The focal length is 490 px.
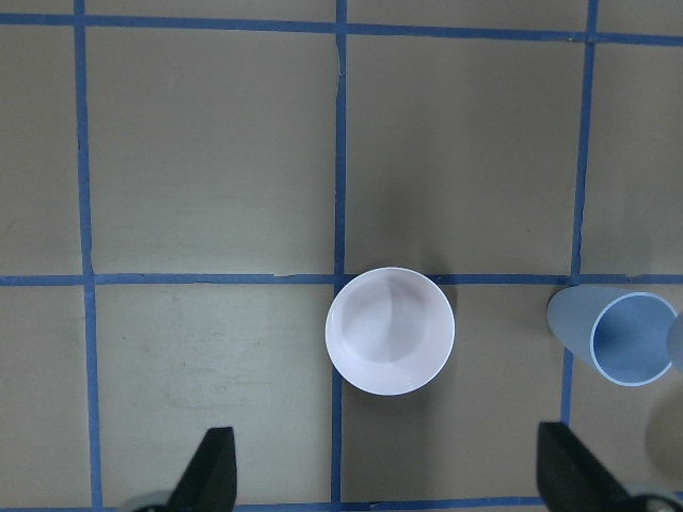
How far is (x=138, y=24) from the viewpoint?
45.2cm

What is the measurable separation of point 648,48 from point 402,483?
0.50 m

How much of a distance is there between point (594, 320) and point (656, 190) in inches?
7.45

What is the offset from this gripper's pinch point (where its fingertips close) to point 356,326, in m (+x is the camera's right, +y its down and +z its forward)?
(0.000, 0.011, 0.334)

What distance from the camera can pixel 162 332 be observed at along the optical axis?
48.4cm

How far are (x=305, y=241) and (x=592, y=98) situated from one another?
316 mm

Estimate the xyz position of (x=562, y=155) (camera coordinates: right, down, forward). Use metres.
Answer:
(0.217, -0.102, 0.491)

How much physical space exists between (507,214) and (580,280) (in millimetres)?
103

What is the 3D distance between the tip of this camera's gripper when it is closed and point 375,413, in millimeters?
361

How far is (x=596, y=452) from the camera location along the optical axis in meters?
0.53

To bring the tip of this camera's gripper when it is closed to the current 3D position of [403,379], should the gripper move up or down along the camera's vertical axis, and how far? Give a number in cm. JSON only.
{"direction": "down", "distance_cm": 5.9}

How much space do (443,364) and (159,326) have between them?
27.5 centimetres

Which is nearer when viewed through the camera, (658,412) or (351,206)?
(351,206)

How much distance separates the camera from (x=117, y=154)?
0.46m

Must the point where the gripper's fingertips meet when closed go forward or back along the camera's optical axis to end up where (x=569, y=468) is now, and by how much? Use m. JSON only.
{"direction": "back", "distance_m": 0.036}

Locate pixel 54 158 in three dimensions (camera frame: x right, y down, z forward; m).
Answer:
(-0.270, -0.093, 0.460)

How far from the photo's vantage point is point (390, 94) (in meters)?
0.47

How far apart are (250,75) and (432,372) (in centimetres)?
32.6

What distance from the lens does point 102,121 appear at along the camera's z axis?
0.46 metres

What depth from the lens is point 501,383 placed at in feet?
1.68

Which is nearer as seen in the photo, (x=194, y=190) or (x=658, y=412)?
(x=194, y=190)

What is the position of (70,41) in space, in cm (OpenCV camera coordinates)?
(-25.0, -19.8, 45.1)

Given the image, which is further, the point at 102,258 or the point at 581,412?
the point at 581,412

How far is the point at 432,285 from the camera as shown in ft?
1.49

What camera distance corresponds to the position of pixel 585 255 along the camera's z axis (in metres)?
0.50
